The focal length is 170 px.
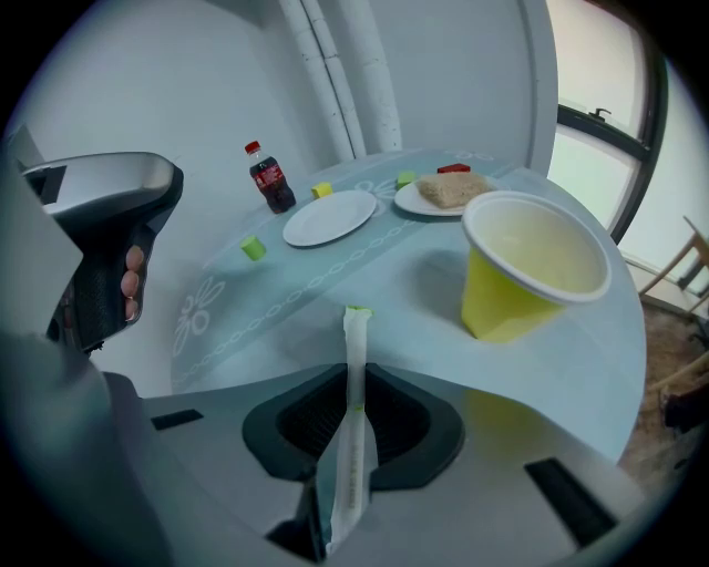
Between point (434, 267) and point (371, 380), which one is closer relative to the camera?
point (371, 380)

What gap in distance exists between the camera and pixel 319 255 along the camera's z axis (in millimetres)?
202

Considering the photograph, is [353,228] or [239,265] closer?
[353,228]

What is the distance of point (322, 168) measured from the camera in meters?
0.82

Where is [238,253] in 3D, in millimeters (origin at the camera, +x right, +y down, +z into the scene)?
(-231, -59, 286)

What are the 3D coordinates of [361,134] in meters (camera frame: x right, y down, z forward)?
(0.017, -0.530, 0.481)

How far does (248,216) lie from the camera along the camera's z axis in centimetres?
42.3

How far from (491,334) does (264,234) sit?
367mm

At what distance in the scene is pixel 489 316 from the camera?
80 millimetres

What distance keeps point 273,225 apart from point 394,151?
461 mm

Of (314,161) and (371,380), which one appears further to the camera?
(314,161)

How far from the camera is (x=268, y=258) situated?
23.5cm

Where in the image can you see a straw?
(355,349)

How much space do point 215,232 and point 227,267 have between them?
351 mm

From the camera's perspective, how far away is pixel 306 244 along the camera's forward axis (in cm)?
21.0

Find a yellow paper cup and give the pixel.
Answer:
(532, 271)

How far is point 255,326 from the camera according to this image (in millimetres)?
160

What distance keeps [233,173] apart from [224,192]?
3.16 inches

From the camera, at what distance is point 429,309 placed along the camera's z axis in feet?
0.40
